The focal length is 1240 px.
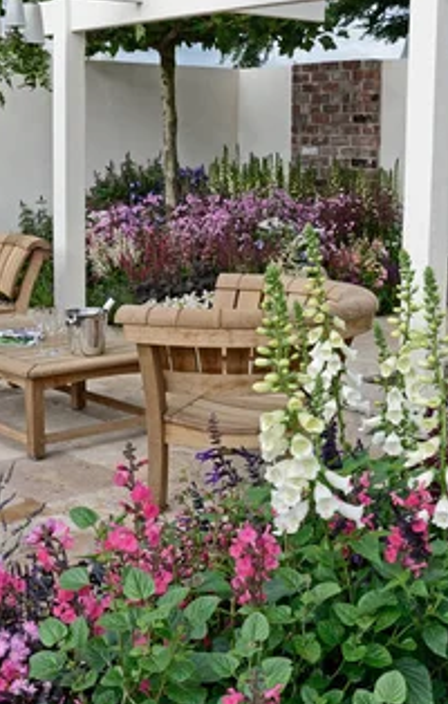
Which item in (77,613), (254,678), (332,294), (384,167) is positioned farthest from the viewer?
(384,167)

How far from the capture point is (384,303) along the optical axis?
29.3 ft

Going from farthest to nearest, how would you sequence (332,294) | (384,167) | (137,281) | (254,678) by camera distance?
(384,167) → (137,281) → (332,294) → (254,678)

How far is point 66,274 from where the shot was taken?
24.7ft

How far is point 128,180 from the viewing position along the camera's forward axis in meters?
10.6

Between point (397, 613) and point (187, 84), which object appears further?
point (187, 84)

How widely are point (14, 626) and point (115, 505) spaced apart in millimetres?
2353

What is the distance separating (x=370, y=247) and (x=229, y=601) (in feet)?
22.7

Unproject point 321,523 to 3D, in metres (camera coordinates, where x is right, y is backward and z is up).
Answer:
(0.18, -2.35, -0.32)

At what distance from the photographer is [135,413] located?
19.3 ft

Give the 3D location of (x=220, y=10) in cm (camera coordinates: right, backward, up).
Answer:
(-2, -640, 177)

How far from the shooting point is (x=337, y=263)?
875 centimetres

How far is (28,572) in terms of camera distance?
8.02ft

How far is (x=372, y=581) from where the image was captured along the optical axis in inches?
88.3

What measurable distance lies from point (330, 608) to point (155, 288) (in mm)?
6202

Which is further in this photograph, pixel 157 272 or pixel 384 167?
pixel 384 167

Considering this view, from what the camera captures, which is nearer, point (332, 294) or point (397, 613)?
point (397, 613)

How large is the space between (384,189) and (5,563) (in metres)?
7.97

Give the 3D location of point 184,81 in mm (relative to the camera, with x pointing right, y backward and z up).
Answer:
(-356, -11224, 2452)

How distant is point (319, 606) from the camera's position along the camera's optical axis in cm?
219

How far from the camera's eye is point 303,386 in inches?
90.9

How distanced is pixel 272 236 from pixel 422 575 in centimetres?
688

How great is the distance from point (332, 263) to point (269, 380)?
6628 mm
